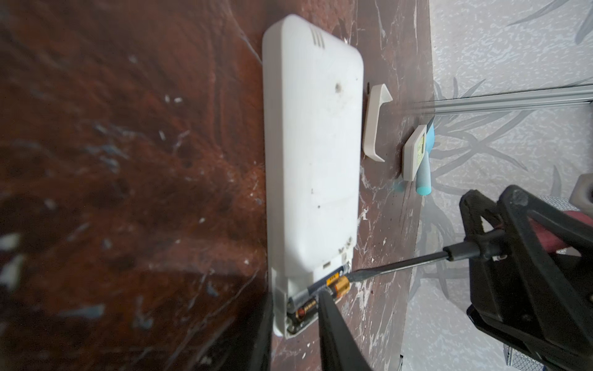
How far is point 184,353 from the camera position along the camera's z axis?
6.8 centimetres

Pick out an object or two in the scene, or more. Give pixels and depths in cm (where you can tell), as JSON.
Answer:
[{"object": "batteries", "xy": [338, 286], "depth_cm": 11.1}, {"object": "remote control", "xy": [311, 154], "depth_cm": 8.6}, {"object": "screwdriver", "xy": [398, 263]}]

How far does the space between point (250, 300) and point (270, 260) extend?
0.056 feet

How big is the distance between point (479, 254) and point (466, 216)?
0.084 ft

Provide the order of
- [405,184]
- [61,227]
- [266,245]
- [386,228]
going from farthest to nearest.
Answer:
[405,184]
[386,228]
[266,245]
[61,227]

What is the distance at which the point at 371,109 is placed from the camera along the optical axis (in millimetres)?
168

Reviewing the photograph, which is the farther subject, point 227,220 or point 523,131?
point 523,131

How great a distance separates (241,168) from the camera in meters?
0.079

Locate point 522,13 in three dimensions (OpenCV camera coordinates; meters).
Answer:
(0.429, -0.303, 0.393)

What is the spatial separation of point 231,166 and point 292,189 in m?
0.025

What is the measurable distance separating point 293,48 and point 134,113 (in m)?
0.054

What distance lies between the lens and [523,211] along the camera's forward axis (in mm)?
119

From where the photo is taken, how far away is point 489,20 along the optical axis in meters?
0.417

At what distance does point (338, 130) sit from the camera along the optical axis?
0.096 meters

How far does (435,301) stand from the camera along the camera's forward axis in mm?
594

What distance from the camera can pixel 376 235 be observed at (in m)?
0.244

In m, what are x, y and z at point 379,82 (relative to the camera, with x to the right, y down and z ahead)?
(0.080, -0.091, 0.198)
